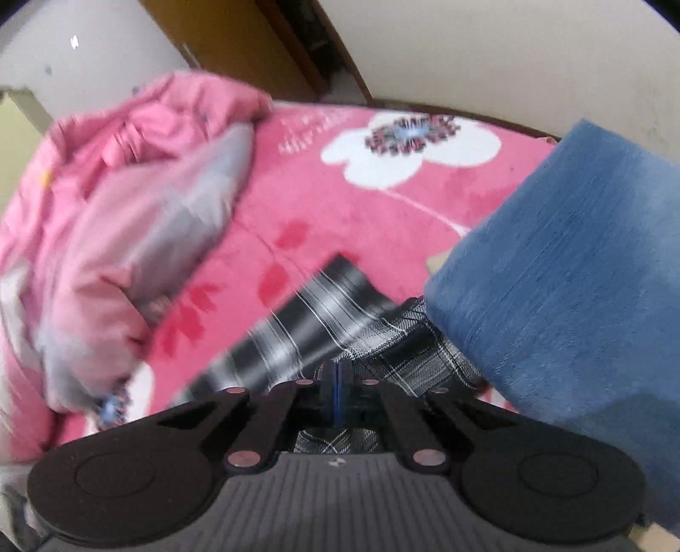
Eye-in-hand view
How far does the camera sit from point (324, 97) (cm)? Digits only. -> 212
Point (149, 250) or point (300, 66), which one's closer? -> point (149, 250)
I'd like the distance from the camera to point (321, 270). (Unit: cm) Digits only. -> 30
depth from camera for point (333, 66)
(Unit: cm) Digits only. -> 221
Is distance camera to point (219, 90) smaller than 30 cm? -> no
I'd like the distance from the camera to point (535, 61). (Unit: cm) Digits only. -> 64
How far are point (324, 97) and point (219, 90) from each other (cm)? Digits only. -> 186
